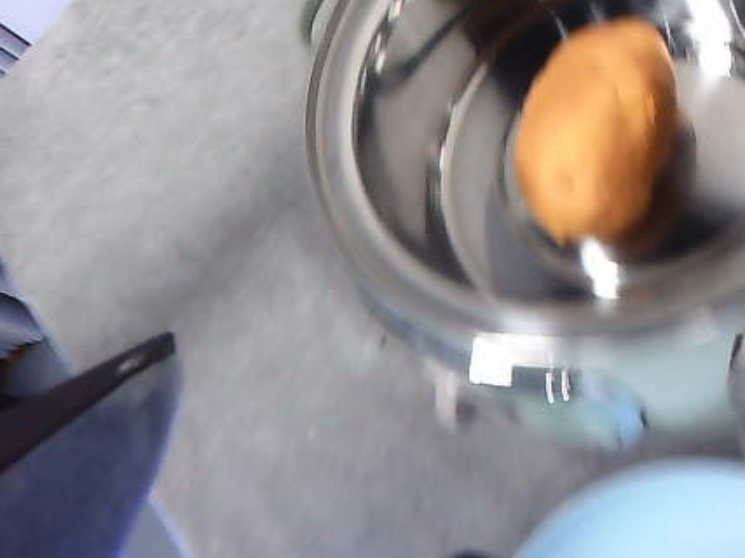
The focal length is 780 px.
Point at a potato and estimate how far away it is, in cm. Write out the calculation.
Pixel: (594, 129)
Endpoints: (550, 236), (646, 21)
Size in pixels = √((646 − 550)² + (236 − 21)²) = 235 px
Physical size ≈ 9.7 cm
Depth = focal length × physical size ÷ size in pixels = 780 × 9.7 ÷ 235 = 32.2 cm
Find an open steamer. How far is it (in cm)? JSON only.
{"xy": [412, 293], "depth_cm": 27.4}
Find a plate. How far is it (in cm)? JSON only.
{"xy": [672, 555], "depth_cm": 32.0}
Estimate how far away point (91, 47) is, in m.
0.66
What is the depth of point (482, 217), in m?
0.38
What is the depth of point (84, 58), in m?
0.65
